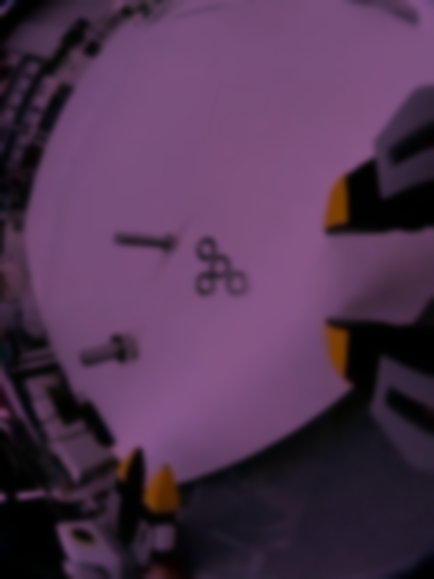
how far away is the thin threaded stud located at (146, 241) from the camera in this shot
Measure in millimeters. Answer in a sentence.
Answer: It's about 174 millimetres away.
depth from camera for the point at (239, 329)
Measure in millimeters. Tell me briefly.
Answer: 173 millimetres or so.
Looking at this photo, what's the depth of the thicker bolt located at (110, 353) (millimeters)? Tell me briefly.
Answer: Looks like 223 millimetres.
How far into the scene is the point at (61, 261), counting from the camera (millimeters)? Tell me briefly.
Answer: 383 millimetres.
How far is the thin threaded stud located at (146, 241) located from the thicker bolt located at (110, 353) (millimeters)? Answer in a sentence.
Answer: I'd say 136 millimetres.
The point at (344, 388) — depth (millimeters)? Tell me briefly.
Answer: About 130 millimetres.
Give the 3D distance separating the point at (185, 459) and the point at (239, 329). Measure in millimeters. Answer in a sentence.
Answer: That's roughly 215 millimetres.
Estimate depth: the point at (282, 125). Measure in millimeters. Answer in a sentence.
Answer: It's about 135 millimetres away.
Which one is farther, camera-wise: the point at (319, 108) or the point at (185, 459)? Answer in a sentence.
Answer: The point at (185, 459) is the more distant one.
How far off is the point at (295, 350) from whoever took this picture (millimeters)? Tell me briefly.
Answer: Estimated at 149 millimetres.
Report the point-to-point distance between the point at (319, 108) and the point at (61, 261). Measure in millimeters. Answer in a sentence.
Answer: My estimate is 493 millimetres.
